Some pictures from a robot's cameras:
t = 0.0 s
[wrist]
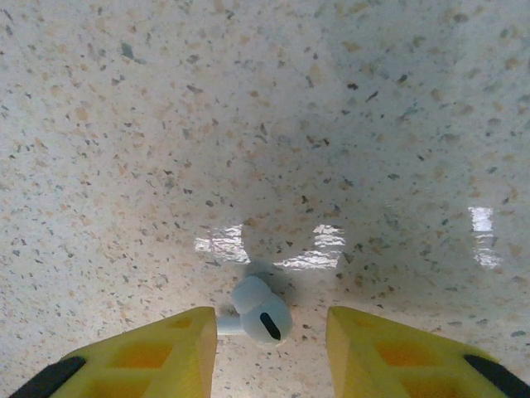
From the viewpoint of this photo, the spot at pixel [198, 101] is 0.086 m away.
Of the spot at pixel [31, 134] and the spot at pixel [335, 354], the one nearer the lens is the spot at pixel [335, 354].
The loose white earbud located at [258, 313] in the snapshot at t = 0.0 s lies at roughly 0.098 m from the camera.
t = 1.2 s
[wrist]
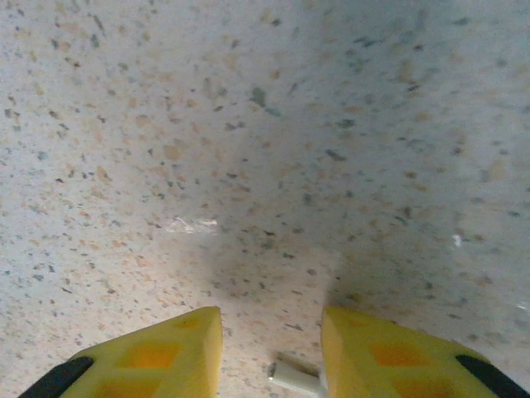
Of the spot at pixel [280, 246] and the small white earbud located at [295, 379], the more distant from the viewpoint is the small white earbud located at [295, 379].
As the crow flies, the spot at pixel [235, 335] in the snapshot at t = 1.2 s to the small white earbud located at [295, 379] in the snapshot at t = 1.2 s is 0.026 m.
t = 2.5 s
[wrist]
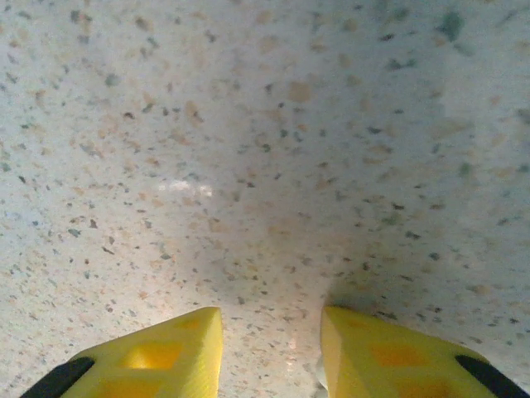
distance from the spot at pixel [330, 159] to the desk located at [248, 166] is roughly 0.018 m
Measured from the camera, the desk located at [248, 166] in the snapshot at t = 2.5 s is 0.074 m away.
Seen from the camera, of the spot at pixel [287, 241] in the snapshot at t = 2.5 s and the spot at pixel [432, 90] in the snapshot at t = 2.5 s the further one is the spot at pixel [287, 241] in the snapshot at t = 2.5 s.
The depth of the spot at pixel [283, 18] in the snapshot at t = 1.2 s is 0.062 m.
